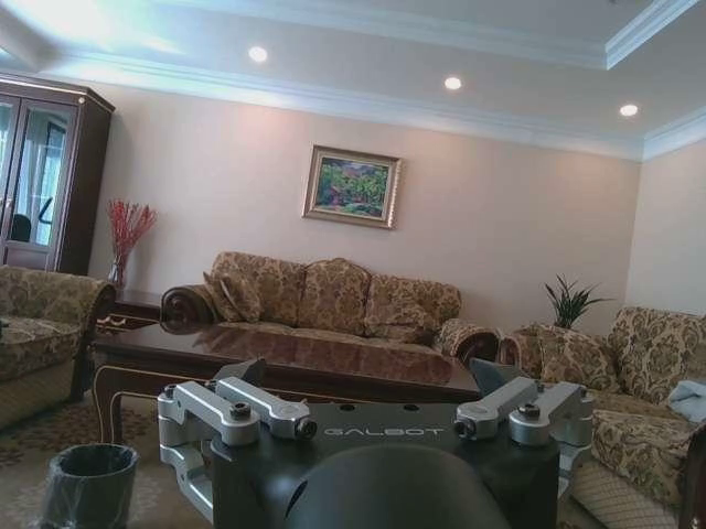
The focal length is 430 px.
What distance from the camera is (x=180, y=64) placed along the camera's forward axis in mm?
3715

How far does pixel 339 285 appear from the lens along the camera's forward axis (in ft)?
11.465

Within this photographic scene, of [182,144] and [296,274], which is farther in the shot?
[182,144]

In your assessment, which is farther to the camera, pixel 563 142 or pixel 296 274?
pixel 563 142

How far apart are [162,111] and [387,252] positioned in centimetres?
233.6

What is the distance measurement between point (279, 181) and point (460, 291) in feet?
6.107

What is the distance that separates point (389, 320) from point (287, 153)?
1.718 meters

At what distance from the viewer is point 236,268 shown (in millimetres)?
3451

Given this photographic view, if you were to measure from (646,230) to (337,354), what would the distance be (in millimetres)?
3188

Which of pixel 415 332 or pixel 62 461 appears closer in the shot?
pixel 62 461

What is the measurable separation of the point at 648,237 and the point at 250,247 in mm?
3430

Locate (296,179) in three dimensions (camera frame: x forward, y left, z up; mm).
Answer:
(3797, 453, 779)

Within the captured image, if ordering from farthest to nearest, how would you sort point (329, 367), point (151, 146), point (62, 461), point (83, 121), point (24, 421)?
point (151, 146) → point (83, 121) → point (24, 421) → point (329, 367) → point (62, 461)

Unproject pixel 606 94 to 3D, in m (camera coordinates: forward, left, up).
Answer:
(3.208, -1.938, 1.304)

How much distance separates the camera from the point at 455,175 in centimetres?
383.6

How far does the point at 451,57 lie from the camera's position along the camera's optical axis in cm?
301.7

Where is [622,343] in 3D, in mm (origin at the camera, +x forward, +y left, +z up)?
(2547, -1636, -452)

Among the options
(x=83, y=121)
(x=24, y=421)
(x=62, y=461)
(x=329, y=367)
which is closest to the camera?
(x=62, y=461)

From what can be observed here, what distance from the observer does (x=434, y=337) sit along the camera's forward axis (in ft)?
10.918

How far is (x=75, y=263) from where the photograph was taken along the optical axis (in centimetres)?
353.0

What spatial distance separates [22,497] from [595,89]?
3.977m

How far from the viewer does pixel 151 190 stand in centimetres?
375.4

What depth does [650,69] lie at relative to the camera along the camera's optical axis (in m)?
2.821
